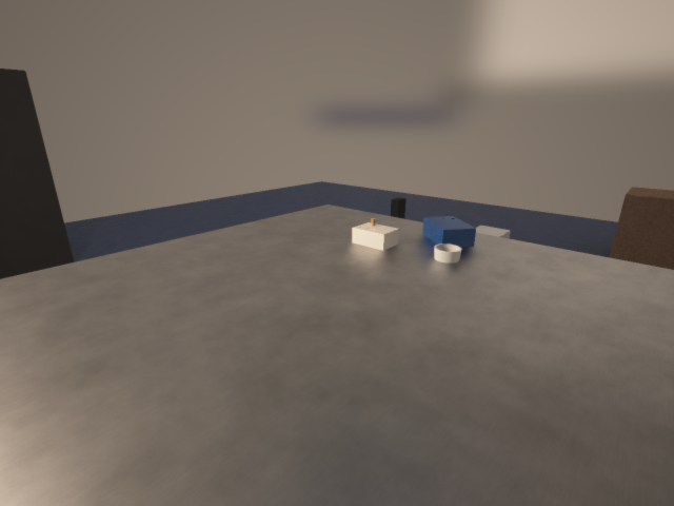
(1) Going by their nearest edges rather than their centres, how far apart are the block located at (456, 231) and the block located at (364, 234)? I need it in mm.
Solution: 73
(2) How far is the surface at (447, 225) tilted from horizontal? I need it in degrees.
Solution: 1
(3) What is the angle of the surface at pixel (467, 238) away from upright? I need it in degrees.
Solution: 0
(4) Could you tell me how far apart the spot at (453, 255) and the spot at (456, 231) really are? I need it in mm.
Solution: 92
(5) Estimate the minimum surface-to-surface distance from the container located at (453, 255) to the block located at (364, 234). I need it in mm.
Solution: 87
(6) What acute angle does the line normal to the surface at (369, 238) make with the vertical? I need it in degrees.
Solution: 90
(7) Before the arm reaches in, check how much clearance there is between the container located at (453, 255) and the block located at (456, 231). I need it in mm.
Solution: 37
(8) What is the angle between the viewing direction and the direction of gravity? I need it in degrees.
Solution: 71
